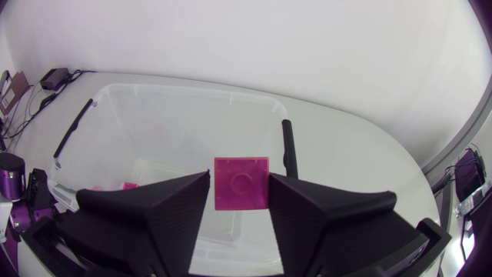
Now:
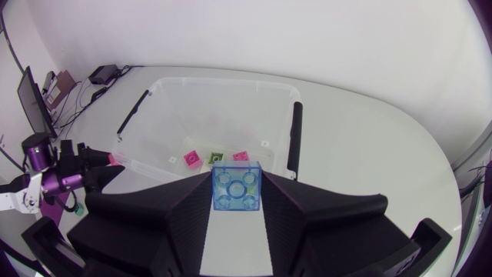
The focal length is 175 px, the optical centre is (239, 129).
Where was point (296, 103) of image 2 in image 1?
[284, 121]
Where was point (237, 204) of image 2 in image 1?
moved
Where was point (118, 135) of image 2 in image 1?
[55, 159]
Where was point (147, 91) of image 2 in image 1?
[91, 100]
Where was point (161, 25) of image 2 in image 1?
[118, 24]
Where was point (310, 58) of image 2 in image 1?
[279, 68]
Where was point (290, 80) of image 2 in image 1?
[255, 92]
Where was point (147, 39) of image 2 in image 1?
[101, 40]
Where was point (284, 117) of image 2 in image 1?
[260, 136]
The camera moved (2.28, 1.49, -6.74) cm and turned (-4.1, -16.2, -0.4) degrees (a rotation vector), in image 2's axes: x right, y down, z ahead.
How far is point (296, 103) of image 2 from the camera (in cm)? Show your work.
Same point in image 1: (284, 121)
Lens distortion: small
Corrected for the turn = (284, 121) rotated by (4.1, 16.2, 0.4) degrees = (343, 107)
Disparity in x = 343 − 296 = 47 px
Pixels from centre = 343 − 239 = 104 px
Depth = (focal length × move right − pixels from centre × move ahead) / disparity = (175 × 2.28 − 104 × (-6.74)) / 47 = (399 − (-700.96)) / 47 = 1099.96 / 47 = 23.4 cm
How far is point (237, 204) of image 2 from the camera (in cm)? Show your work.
Same point in image 1: it moved, so can't triangulate
Estimated depth ≈ 9.9 cm
